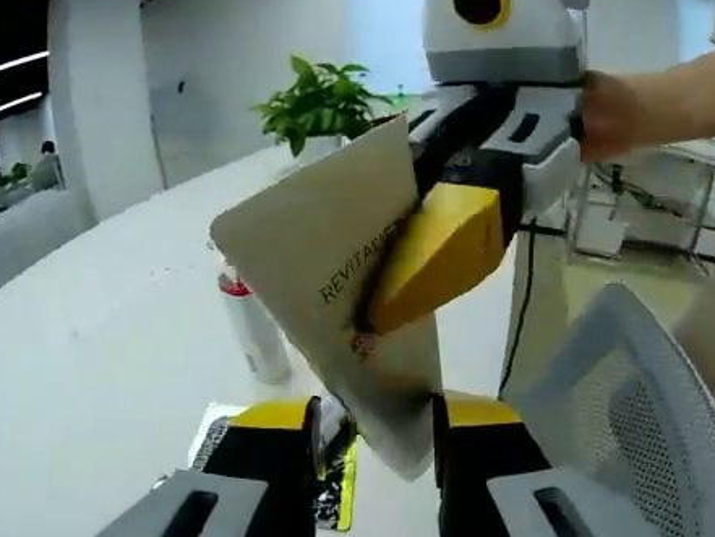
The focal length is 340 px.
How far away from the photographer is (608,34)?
127.0 centimetres

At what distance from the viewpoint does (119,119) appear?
6.705 feet

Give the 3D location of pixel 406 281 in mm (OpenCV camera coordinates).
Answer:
(11, 3, 78)

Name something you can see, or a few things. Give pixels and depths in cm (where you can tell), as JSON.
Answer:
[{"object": "white table", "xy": [72, 386]}, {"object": "cream tube", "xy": [339, 281], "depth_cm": 7.5}, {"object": "red-capped bottle", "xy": [253, 333], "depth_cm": 31.3}]

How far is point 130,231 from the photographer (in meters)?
0.782

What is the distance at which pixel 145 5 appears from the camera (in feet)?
7.530

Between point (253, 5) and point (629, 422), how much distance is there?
119.44 inches

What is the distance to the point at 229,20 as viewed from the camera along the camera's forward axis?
2143 millimetres

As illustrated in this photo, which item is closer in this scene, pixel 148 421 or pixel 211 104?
pixel 148 421

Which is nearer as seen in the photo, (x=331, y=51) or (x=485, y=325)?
(x=485, y=325)

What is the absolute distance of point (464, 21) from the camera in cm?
11.7

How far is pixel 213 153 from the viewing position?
2.823 metres

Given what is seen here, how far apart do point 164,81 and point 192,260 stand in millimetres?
3126

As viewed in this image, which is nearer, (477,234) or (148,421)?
(477,234)

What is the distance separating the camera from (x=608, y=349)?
20.5 cm

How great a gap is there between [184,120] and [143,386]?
3192mm

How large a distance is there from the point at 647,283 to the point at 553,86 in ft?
6.976

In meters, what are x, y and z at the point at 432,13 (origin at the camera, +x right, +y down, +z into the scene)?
(0.034, -0.117, 0.124)
